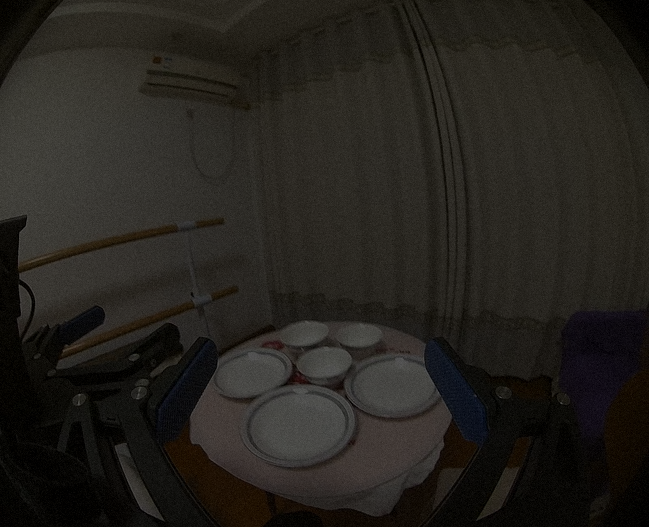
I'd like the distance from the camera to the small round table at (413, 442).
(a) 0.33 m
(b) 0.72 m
a
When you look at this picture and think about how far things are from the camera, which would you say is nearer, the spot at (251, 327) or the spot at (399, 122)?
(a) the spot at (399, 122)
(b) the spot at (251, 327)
a
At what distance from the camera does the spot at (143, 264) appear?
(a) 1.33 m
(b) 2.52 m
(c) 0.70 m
a
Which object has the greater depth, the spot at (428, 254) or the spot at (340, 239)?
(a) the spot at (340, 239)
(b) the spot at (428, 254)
a
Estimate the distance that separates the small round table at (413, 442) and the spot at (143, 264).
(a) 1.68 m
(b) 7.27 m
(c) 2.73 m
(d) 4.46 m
a
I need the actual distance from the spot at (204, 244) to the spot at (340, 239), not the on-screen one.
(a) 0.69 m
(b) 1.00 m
b
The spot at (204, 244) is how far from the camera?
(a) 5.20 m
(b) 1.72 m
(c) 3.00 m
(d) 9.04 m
b
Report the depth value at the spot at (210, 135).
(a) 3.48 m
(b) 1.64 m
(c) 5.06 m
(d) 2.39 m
b
